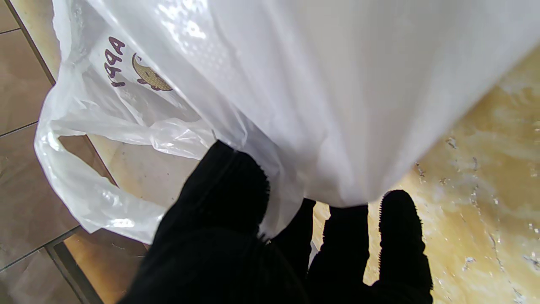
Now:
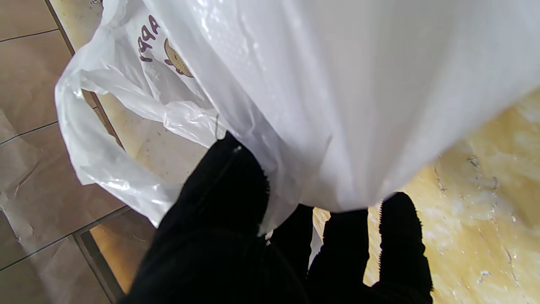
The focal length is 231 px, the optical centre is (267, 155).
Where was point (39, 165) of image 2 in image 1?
[4, 174]
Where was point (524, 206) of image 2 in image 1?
[506, 186]
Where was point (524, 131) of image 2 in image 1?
[502, 105]
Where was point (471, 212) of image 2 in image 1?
[452, 197]
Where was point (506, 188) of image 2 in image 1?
[486, 168]
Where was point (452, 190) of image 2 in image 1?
[432, 175]
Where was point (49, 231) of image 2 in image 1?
[18, 244]
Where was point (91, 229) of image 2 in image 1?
[65, 240]
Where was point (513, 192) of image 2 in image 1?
[494, 172]
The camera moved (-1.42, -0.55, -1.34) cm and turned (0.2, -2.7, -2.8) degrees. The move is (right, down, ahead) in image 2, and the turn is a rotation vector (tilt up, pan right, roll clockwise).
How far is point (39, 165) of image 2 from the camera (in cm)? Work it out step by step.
Same point in image 1: (4, 174)
Lens distortion: too large to triangulate
Depth by eye ≈ 46.0 cm
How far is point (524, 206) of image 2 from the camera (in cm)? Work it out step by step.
Same point in image 1: (506, 186)
Lens distortion: too large to triangulate
Depth by eye ≈ 13.1 cm
